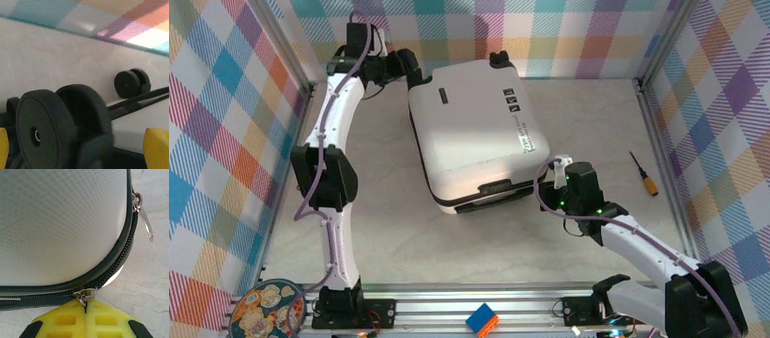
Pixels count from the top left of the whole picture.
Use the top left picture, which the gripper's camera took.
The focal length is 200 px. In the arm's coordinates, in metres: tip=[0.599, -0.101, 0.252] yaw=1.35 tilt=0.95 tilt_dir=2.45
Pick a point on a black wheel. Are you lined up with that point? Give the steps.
Black wheel: pixel (41, 136)
Going straight down, the gripper lands at: (55, 139)
Error right in the picture ≈ -0.001 m
Error up in the picture ≈ 0.001 m
Picture right, in the arm's axes = (cos(yaw), sin(yaw)) = (cos(1.35), sin(1.35)) = (0.219, 0.976)
Picture up, in the arm's axes = (-sin(yaw), cos(yaw)) = (-0.976, 0.219)
Move = error right * picture right + error up * picture up = -0.001 * (0.219, 0.976) + 0.001 * (-0.976, 0.219) = (-0.001, -0.001) m
Target = tip + move = (0.599, -0.101) + (-0.001, -0.001) = (0.598, -0.102) m
Distance to move = sqrt((-0.001)^2 + (-0.001)^2) = 0.001 m
Lined up (within 0.02 m)? 0.001 < 0.02, so yes
